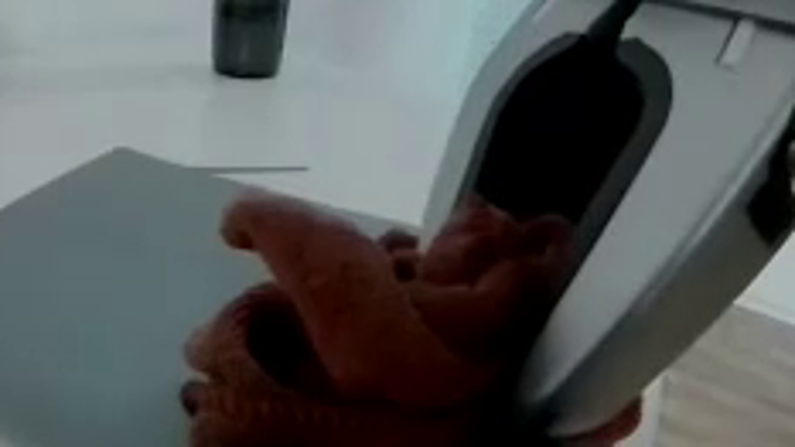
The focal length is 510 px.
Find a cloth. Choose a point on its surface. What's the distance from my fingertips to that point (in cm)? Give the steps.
Where the fingertips would meet: pixel (429, 439), depth ≈ 11.0 cm
Cloth: pixel (373, 346), depth ≈ 9.2 cm
Forward = object depth - fingertip depth = 9.2 - 11.0 = -1.8 cm
Right of the fingertips ≈ -1.2 cm
Down from the fingertips ≈ -2.7 cm
Total distance = √(forward² + right² + down²) = √((-1.8)² + (-1.2)² + (-2.7)²) = 3.5 cm
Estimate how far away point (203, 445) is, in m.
0.10
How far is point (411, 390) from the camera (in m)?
0.09
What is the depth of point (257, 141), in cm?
33.2
